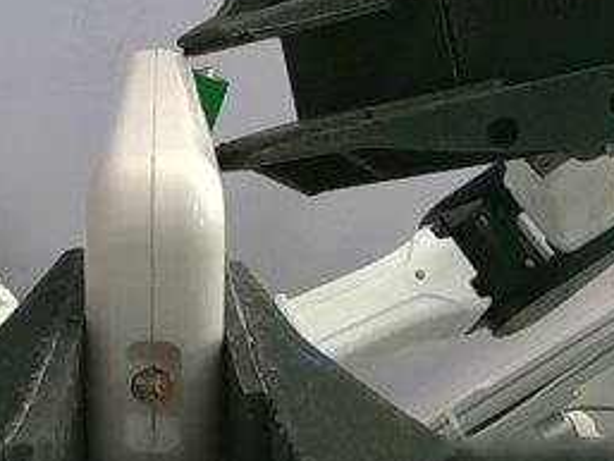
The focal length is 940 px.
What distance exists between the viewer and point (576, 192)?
560 millimetres

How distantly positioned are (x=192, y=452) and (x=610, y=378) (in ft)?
2.83

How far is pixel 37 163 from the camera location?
80.7 centimetres

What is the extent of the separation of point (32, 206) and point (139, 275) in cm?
74.6

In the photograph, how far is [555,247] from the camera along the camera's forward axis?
0.61m

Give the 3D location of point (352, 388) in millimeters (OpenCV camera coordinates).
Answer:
(4, 15, 93)

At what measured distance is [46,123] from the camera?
799 mm

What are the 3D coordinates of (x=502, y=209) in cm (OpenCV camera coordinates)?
(12.4, -1.5, 63.2)

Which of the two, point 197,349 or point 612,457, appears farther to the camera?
point 197,349

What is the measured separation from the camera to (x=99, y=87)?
79.6 cm

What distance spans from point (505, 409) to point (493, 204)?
323mm

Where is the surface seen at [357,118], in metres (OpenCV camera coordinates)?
(0.012, -0.028, 0.239)

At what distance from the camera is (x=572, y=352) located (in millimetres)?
890

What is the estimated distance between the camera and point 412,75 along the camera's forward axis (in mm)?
275

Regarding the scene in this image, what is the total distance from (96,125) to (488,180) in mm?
347

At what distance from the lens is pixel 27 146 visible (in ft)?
2.63

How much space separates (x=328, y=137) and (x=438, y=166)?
0.207ft

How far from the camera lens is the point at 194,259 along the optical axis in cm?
10.6
